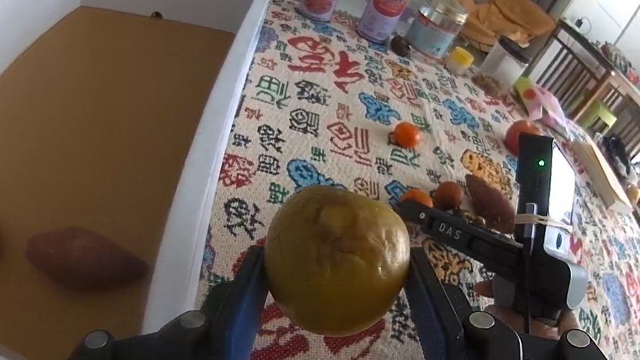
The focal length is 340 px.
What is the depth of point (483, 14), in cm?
213.6
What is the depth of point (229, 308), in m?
0.080
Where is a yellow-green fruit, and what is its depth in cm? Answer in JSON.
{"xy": [337, 248], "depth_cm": 9.8}
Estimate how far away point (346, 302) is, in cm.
9.6
